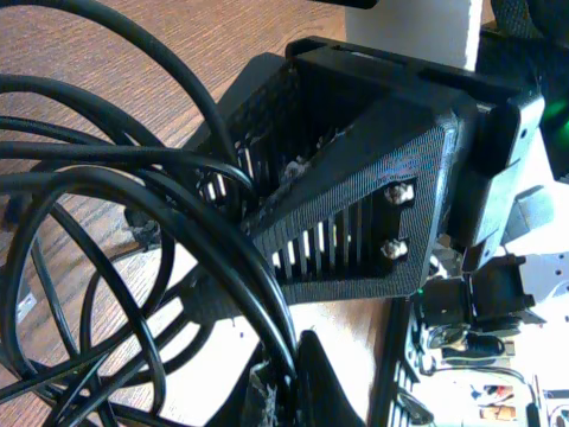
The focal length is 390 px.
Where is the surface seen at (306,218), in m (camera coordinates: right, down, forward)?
(0.006, 0.001, 0.098)

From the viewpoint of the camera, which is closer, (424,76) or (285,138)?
(424,76)

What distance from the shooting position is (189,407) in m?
0.229

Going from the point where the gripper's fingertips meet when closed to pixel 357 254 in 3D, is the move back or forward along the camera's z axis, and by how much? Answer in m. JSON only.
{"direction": "forward", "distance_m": 0.021}

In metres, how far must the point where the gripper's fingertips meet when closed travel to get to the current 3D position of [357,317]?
0.343

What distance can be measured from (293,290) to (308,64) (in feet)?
0.251

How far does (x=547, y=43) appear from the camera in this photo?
0.156 meters

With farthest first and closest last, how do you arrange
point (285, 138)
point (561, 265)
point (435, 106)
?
point (561, 265)
point (285, 138)
point (435, 106)

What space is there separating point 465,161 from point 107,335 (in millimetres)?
186

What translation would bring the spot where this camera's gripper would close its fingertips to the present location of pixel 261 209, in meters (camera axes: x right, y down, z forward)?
(-0.008, -0.035, 0.004)

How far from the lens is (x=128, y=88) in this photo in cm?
24.0

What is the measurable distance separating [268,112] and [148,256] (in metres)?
0.132

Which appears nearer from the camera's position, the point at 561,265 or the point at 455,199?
the point at 455,199

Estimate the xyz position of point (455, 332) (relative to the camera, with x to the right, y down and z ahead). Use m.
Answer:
(0.224, 0.156, 0.492)

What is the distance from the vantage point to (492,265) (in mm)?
452

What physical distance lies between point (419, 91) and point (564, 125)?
0.127m

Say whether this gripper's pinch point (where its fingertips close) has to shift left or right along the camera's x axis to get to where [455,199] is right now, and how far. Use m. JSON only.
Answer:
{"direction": "right", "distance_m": 0.051}

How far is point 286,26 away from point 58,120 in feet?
0.965

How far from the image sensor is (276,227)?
0.097 m

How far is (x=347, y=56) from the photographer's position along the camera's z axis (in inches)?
5.16

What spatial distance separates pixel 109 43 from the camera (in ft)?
0.774

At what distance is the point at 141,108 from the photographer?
0.245 metres

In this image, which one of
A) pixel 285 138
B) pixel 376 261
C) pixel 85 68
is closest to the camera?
pixel 376 261

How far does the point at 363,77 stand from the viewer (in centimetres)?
11.6

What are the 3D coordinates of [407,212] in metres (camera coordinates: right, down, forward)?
(0.034, 0.000, 0.105)

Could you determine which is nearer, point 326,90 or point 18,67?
point 326,90

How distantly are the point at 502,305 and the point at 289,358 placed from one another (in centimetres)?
43.9
